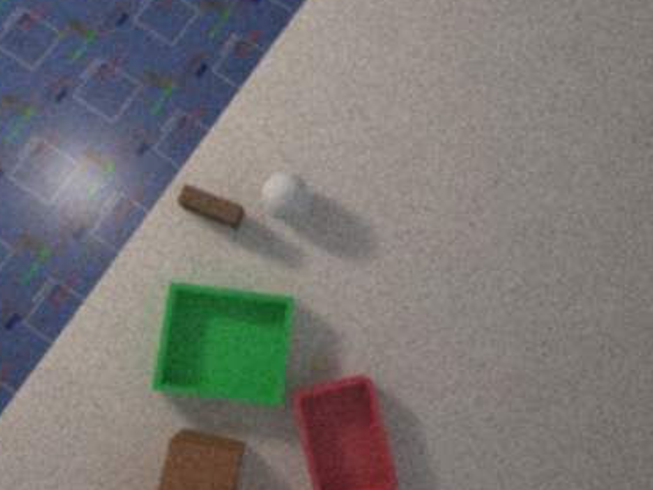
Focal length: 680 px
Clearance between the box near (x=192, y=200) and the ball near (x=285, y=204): 2.3 cm
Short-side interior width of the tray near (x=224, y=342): 10.3 cm
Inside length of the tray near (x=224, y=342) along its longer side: 12.6 cm
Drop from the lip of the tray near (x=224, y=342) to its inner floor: 2.6 cm
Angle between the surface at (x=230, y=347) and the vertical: 90°
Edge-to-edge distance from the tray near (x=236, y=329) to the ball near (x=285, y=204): 8.7 cm
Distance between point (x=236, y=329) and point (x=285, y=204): 15.5 cm
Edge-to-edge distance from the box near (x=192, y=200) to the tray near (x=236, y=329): 7.2 cm
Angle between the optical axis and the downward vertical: 9°
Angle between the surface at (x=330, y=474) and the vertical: 90°
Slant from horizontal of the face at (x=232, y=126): 0°
